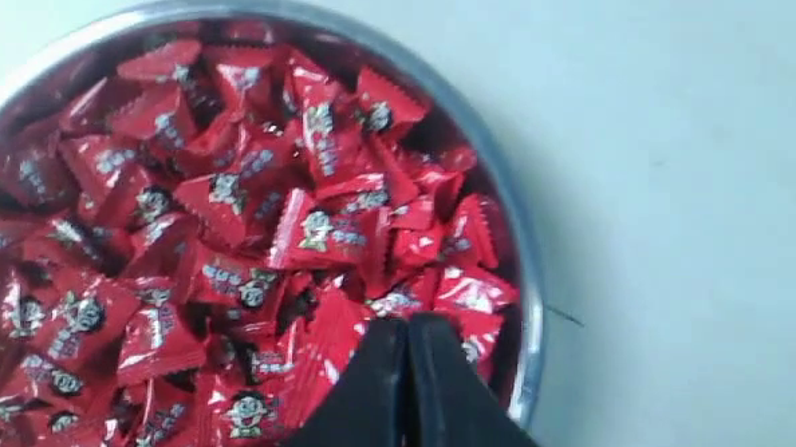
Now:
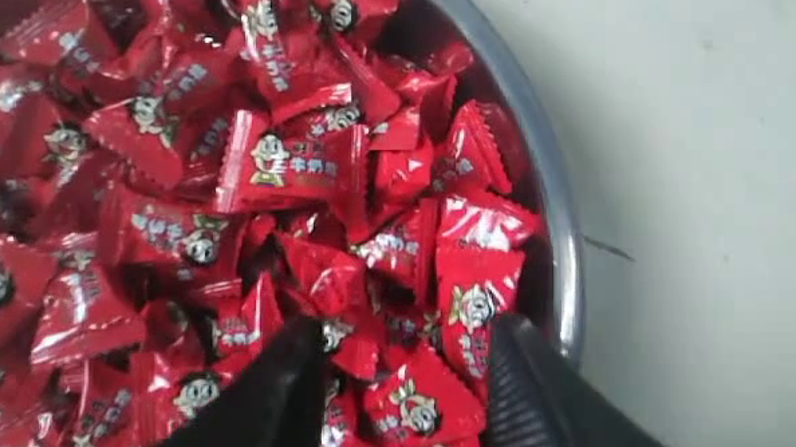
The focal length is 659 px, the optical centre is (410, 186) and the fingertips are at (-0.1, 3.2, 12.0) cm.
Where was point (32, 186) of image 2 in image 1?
[117, 235]
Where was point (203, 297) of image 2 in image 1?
[245, 334]
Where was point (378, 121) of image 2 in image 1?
[399, 204]
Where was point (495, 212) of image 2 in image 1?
[483, 282]
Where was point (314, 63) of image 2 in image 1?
[356, 157]
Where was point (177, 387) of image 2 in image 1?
[231, 401]
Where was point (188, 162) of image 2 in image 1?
[249, 226]
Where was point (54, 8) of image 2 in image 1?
[154, 94]
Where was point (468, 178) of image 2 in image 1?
[464, 254]
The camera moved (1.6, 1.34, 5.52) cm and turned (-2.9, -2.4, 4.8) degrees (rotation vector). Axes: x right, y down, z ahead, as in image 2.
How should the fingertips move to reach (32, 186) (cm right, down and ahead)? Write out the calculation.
Same point in image 1: (117, 235)
Lens distortion: small
With the camera's turn undone = (117, 235) rotated by (2.9, 2.4, -4.8) degrees = (154, 224)
Shift in x = 154 - 32 = 122 px
Pixels from centre = 154 - 410 = -256 px
Depth = (focal length * move right - pixels from centre * move ahead) / shift = (659 * 1.6 - (-256) * 5.52) / 122 = (1054.4 - (-1413.12)) / 122 = 2467.52 / 122 = 20.2 cm
Right of the camera: about -11.4 cm
Down from the camera: about 0.0 cm
From the fingertips = (right, down, depth) - fingertips = (-11.4, 0.0, 20.2) - (-0.1, 3.2, 12.0) = (-11.3, -3.2, 8.2) cm
Is that point where the fingertips would close? no
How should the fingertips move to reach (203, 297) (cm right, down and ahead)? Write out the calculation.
Same point in image 1: (245, 334)
Lens distortion: small
With the camera's turn undone = (245, 334) rotated by (2.9, 2.4, -4.8) degrees = (287, 310)
Shift in x = 287 - 203 = 84 px
Pixels from centre = 287 - 410 = -123 px
Depth = (focal length * move right - pixels from centre * move ahead) / shift = (659 * 1.6 - (-123) * 5.52) / 84 = (1054.4 - (-678.96)) / 84 = 1733.36 / 84 = 20.6 cm
Right of the camera = (x - centre x) * depth / focal length = (203 - 410) * 20.6 / 659 = -6.5 cm
Down from the camera = (y - centre y) * depth / focal length = (297 - 186) * 20.6 / 659 = 3.5 cm
From the fingertips = (right, down, depth) - fingertips = (-6.5, 3.5, 20.6) - (-0.1, 3.2, 12.0) = (-6.4, 0.3, 8.6) cm
Is that point where the fingertips would close? no
